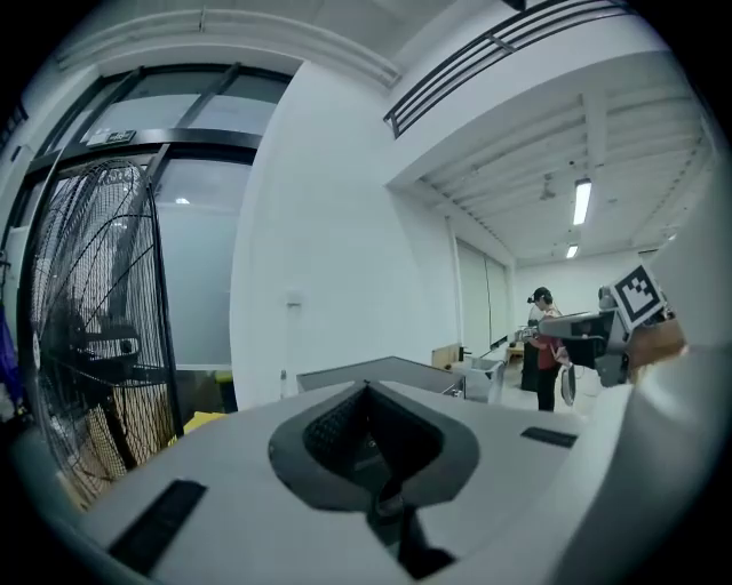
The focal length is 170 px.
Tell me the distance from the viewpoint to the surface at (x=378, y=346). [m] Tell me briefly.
Maybe 1.36 metres.
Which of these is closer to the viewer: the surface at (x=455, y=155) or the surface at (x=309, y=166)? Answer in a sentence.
The surface at (x=309, y=166) is closer to the camera.
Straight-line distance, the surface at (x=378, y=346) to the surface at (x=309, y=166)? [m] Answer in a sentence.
That's roughly 1.56 metres.
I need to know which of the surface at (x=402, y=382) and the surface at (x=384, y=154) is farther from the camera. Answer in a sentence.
The surface at (x=384, y=154) is deeper.
